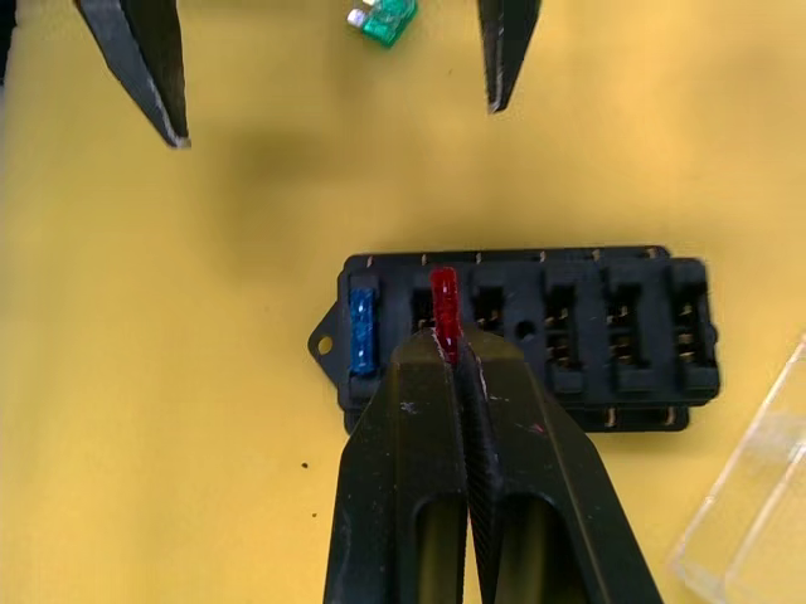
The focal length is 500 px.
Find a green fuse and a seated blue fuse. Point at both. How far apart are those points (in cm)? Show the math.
Green fuse: at (373, 22), depth ≈ 15.8 cm
Seated blue fuse: at (362, 298), depth ≈ 12.0 cm
Offset in the image plane ≈ 9.0 cm
Depth offset = 15.8 − 12.0 = 3.8 cm
Distance = √(offset in the image plane² + depth offset²) = √(9.0² + 3.8²) = 9.8 cm
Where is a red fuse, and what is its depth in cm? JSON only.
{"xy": [443, 277], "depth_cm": 10.9}
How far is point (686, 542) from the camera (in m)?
0.129
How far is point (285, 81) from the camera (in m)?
0.159
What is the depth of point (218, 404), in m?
0.141
